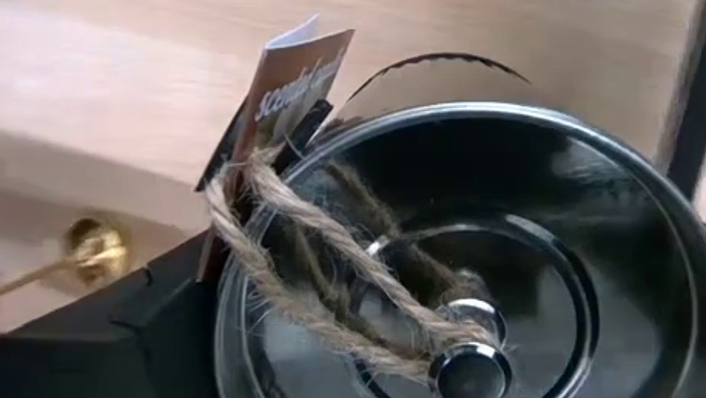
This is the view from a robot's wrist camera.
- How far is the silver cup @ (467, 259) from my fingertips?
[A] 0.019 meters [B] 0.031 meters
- B
